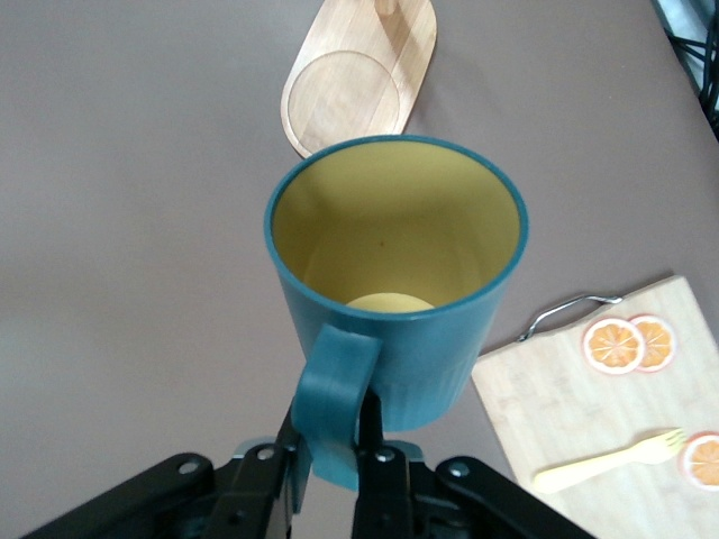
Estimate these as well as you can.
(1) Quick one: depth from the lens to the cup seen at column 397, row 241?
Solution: 194 mm
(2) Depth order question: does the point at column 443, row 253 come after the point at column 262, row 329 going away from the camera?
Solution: no
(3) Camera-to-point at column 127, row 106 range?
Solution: 494 mm
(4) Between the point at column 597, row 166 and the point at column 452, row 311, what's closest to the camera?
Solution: the point at column 452, row 311
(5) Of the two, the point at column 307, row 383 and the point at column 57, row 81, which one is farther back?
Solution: the point at column 57, row 81
